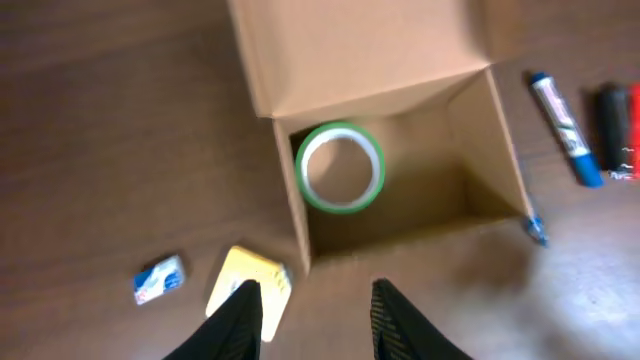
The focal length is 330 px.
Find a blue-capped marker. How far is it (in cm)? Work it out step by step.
Pixel: (543, 84)
Edge pixels: (537, 73), (597, 187)
Size in the image = sqrt((597 - 537)^2 + (187 - 73)^2) = 129 px
Real size ≈ 14.0 cm
Distance = focal length * real size / size in the image = 330 * 14.0 / 129 = 35.8 cm
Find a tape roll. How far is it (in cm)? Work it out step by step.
Pixel: (332, 131)
Edge pixels: (340, 122), (340, 213)
Size in the image = 213 - 122 = 91 px
Real size ≈ 9.3 cm
Distance = focal length * real size / size in the image = 330 * 9.3 / 91 = 33.7 cm
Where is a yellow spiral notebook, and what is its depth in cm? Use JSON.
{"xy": [245, 266], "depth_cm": 35.5}
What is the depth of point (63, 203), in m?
0.38
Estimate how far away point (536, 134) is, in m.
0.37
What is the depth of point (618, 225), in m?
0.36
